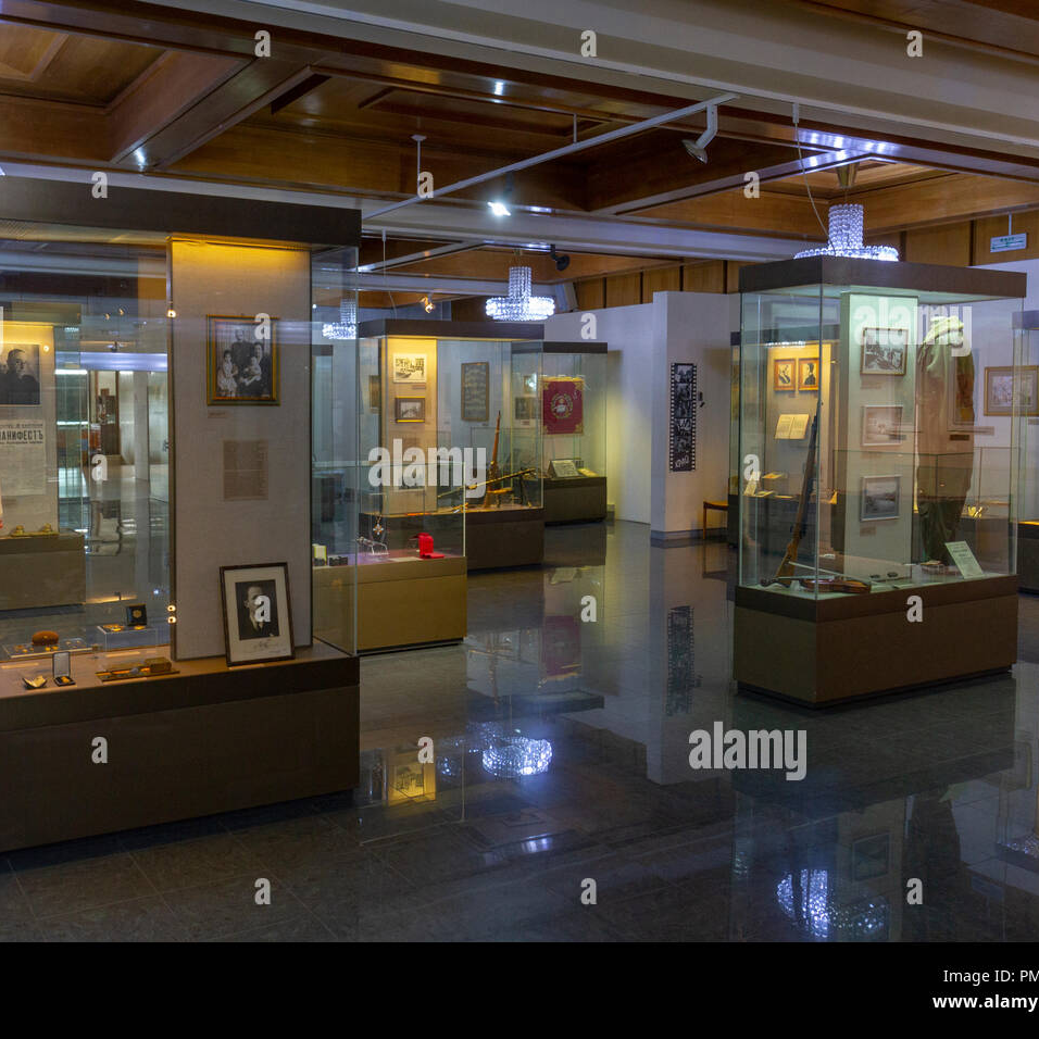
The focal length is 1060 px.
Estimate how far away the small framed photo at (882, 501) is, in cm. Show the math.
Edge pixels: (879, 475), (879, 520)
Actual size: about 28.7 cm
Size in pixels = 520 - 475 = 45 px
Distance = focal length * actual size / size in pixels = 1060 * 28.7 / 45 = 676.0 cm
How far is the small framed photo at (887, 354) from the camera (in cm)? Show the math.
Edge pixels: (884, 327), (884, 375)
Actual size: about 30.5 cm
Size in pixels = 375 - 327 = 48 px
Distance = focal length * actual size / size in pixels = 1060 * 30.5 / 48 = 673.5 cm
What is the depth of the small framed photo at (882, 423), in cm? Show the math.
Edge pixels: (862, 425), (902, 425)
Actual size: about 26.1 cm
Size in pixels = 902 - 862 = 40 px
Distance = focal length * actual size / size in pixels = 1060 * 26.1 / 40 = 691.6 cm
